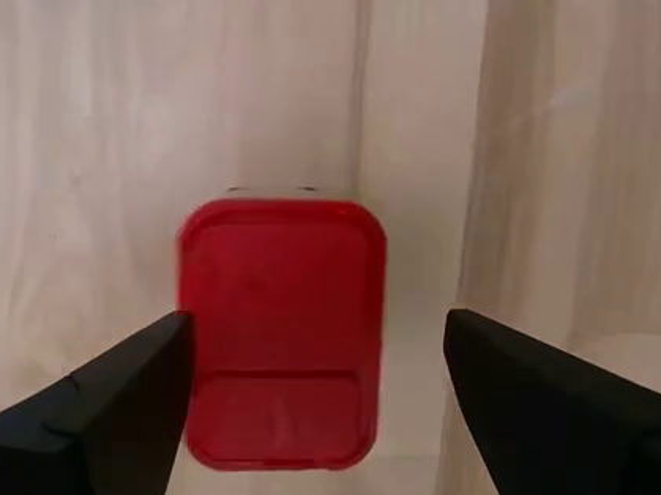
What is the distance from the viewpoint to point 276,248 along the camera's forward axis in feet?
0.381

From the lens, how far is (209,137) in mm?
188

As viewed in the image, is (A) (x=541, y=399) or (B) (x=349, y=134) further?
(B) (x=349, y=134)

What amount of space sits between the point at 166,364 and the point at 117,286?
120 millimetres

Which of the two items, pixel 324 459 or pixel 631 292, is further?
pixel 631 292

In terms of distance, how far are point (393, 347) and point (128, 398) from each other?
6.07 inches

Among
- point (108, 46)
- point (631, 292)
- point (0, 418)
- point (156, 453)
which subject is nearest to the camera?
point (0, 418)

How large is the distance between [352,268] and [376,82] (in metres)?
0.102

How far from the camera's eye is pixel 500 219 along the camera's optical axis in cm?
21.2

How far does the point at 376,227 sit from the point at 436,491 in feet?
0.510

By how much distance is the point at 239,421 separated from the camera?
12.0 centimetres

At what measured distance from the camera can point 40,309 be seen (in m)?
0.187

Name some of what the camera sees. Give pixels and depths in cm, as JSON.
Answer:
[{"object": "red tin", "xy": [283, 333], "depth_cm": 11.8}]

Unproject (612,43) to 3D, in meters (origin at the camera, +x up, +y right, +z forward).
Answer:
(0.078, 0.106, 0.208)

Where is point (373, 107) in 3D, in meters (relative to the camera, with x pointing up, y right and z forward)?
(0.053, 0.015, 0.197)

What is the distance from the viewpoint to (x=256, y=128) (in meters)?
0.191

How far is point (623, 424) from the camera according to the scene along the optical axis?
2.53 inches

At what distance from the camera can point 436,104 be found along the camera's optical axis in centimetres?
20.1
